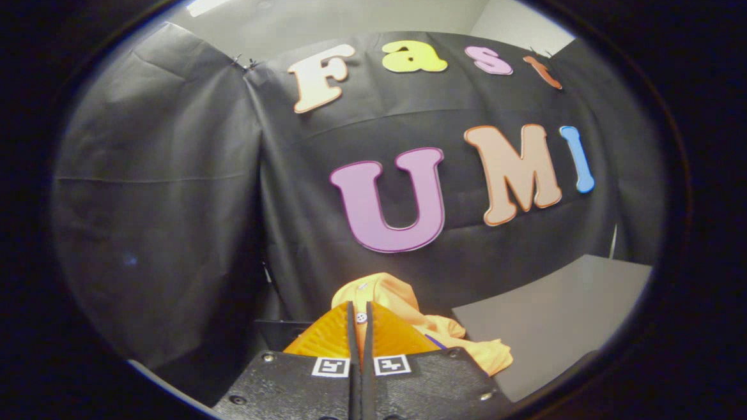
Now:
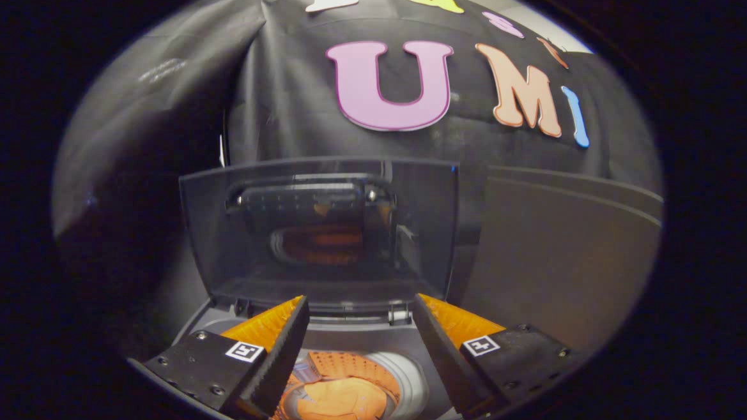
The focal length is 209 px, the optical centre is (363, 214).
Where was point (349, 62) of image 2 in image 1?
[352, 191]
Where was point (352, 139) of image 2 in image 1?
[369, 261]
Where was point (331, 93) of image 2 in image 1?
[344, 221]
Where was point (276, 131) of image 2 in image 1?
[308, 258]
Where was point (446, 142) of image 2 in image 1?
[446, 251]
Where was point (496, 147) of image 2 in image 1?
[491, 245]
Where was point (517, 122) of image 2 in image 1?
[511, 215]
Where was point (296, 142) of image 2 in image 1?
[326, 266]
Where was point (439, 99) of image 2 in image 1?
[435, 219]
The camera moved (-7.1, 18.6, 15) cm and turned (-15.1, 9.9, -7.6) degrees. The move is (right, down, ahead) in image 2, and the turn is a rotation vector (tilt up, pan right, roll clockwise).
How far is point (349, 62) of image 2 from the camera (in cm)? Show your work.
In image 1: (352, 191)
Lens distortion: too large to triangulate
Depth ≈ 36.8 cm
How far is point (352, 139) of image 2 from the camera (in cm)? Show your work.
In image 1: (369, 261)
Lens distortion: too large to triangulate
Depth ≈ 43.9 cm
